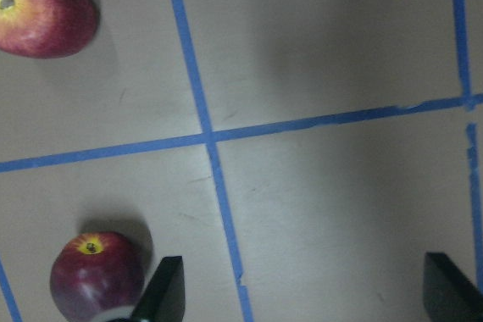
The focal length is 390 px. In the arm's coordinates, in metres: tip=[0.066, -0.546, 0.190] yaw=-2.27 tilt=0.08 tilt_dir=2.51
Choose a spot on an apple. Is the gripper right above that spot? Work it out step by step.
Apple: pixel (47, 14)
Where the gripper would land: (284, 143)
Error right in the picture ≈ -0.173 m
Error up in the picture ≈ 0.112 m
Picture right, in the arm's axes = (cos(yaw), sin(yaw)) = (cos(-2.27), sin(-2.27)) = (-0.644, -0.765)
Picture up, in the arm's axes = (-sin(yaw), cos(yaw)) = (0.765, -0.644)
Move = error right · picture right + error up · picture up = -0.173 · (-0.644, -0.765) + 0.112 · (0.765, -0.644) = (0.197, 0.060) m
Goal = tip + move = (0.066, -0.546) + (0.197, 0.060) = (0.263, -0.486) m
Distance to move = √(0.197² + 0.060²) = 0.206 m
Lined up (within 0.02 m)? 0.206 ≥ 0.02, so no
